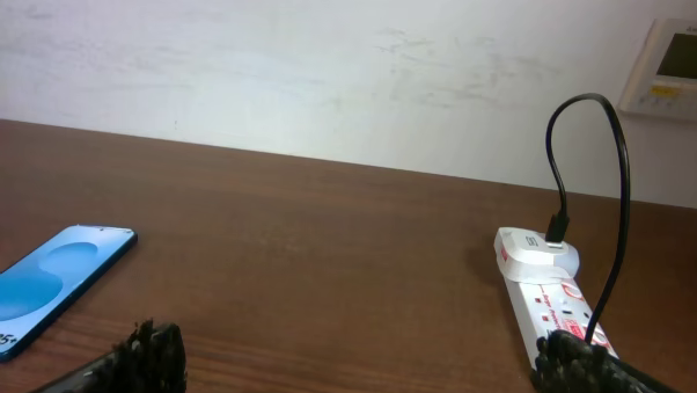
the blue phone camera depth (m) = 0.32
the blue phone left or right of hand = left
